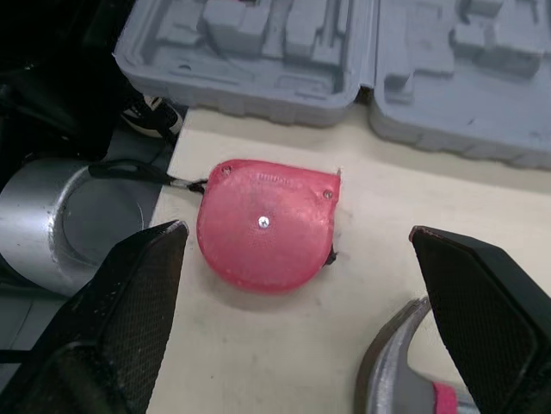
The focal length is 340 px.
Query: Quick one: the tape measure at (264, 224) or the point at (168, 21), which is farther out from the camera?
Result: The point at (168, 21)
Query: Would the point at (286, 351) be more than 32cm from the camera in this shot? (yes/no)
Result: No
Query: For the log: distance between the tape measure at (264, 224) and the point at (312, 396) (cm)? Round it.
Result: 7cm
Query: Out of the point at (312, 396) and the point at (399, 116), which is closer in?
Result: The point at (312, 396)
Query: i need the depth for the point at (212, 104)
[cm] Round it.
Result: 16cm
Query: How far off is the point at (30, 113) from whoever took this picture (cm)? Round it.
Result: 21cm
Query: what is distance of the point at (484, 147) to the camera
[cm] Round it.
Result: 16cm
